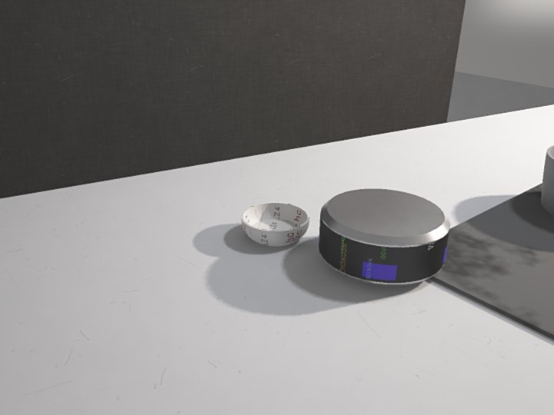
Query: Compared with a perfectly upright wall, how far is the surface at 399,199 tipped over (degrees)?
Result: 90
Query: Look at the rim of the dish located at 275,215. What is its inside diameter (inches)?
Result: 2
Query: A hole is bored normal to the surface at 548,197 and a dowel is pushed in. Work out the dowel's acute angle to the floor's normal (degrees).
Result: 82
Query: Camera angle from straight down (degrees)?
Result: 66
